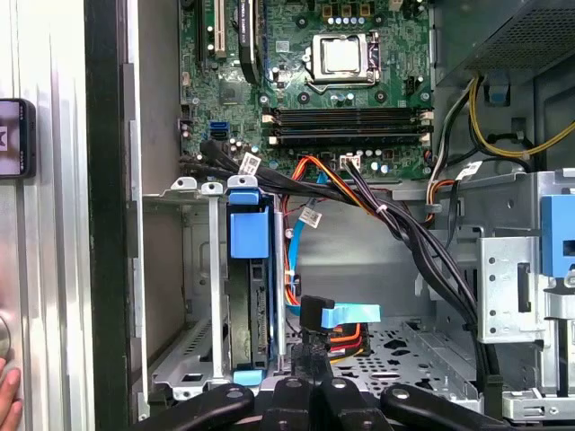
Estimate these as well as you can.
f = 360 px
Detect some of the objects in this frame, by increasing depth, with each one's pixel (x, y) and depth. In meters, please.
- black cable bundle: [420, 241]; 0.264 m
- black cable bundle: [219, 165]; 0.297 m
- yellow cable: [473, 113]; 0.320 m
- silver CPU processor: [331, 57]; 0.339 m
- green motherboard: [337, 79]; 0.340 m
- black electronic device: [17, 116]; 0.349 m

